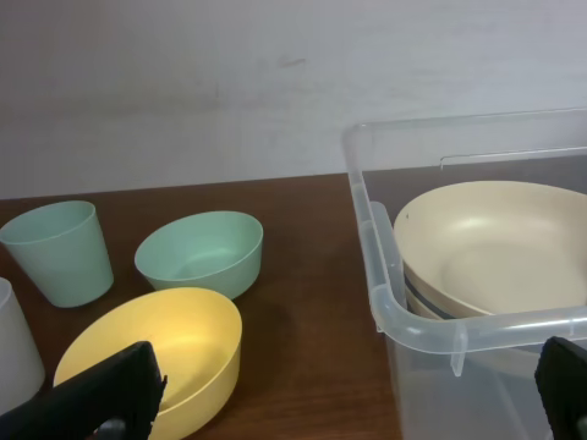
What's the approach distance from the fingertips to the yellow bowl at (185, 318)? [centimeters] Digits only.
17.9

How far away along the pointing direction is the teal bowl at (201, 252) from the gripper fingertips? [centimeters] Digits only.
29.6

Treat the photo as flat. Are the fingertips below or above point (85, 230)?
below

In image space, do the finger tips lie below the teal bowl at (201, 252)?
yes

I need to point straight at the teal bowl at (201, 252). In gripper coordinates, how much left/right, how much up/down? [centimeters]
left 16.4 / down 14.6

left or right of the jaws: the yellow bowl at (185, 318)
left

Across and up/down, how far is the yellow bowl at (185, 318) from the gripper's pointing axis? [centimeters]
left 13.5 / down 13.8

